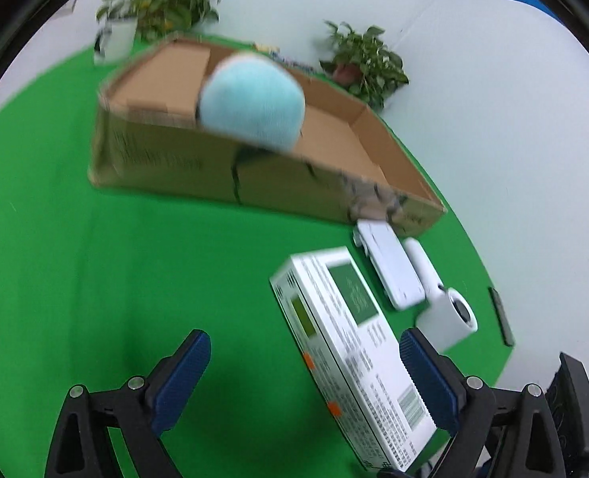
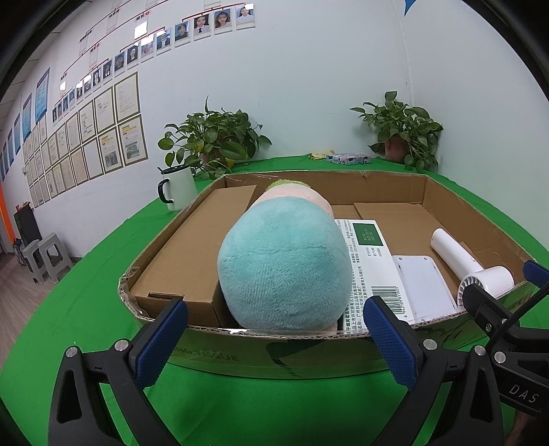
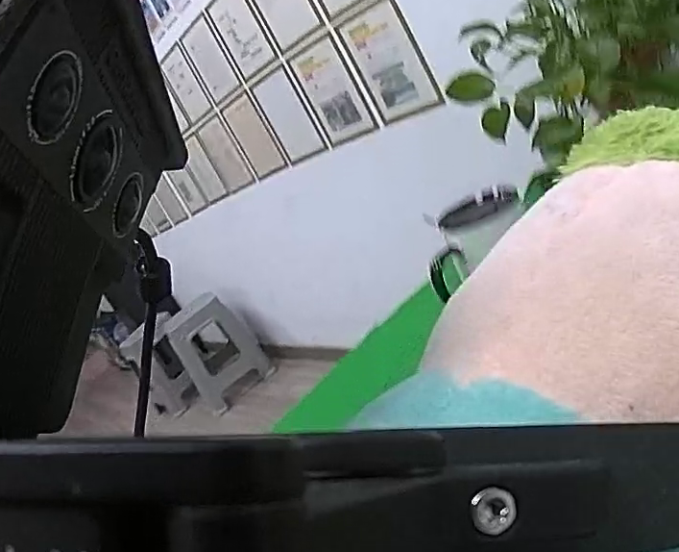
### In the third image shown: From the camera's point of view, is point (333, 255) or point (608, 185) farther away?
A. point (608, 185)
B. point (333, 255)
B

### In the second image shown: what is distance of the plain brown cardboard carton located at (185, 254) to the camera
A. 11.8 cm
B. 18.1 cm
B

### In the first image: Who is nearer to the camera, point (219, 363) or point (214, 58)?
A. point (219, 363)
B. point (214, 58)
A

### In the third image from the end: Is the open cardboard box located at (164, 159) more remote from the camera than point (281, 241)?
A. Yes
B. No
B

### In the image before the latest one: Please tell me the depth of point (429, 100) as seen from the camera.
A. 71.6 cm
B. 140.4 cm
A

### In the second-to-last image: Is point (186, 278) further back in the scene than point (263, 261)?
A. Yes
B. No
A

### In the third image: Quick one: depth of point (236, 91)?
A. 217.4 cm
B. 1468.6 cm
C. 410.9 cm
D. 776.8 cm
A

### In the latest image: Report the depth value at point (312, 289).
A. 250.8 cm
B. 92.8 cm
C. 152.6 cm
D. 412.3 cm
A

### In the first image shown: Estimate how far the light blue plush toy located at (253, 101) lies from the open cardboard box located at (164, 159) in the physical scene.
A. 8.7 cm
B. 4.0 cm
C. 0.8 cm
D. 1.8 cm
A

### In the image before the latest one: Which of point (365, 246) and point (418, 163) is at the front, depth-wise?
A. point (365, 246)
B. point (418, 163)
A

